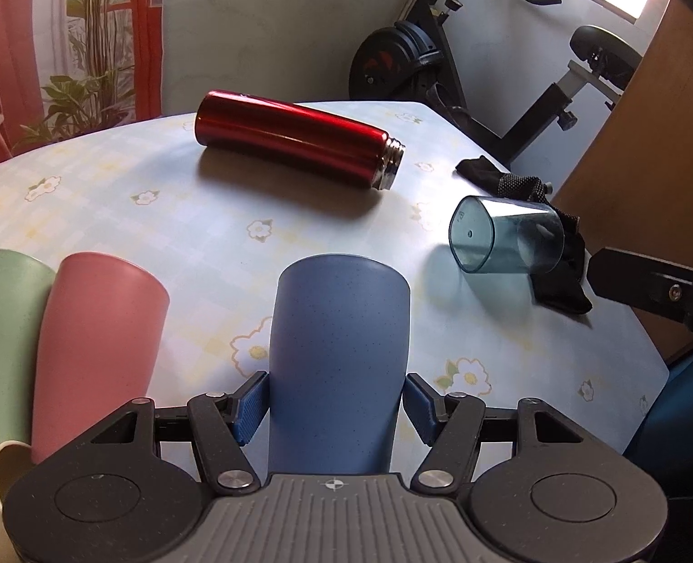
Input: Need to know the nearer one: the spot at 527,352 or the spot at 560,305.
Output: The spot at 527,352
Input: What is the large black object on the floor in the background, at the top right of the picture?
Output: An exercise bike
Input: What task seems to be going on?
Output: Picking up or placing a blue cup
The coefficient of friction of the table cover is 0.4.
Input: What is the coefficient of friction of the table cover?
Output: 0.4
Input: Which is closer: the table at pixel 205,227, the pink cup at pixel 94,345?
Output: The pink cup
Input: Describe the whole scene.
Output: A black gripper with blue fingertips is around an upside-down blue cup on a table with a pale flowered cover. Pink and green cups stand to the left, while a shiny red bottle and a see-through bluish cup lie on their sides farther back. An exercise bike and a leafy plant are in the background.
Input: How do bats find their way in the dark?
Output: Many bats make high-pitched calls and listen for the echoes.
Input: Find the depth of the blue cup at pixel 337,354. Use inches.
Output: Approx. 4.7 in
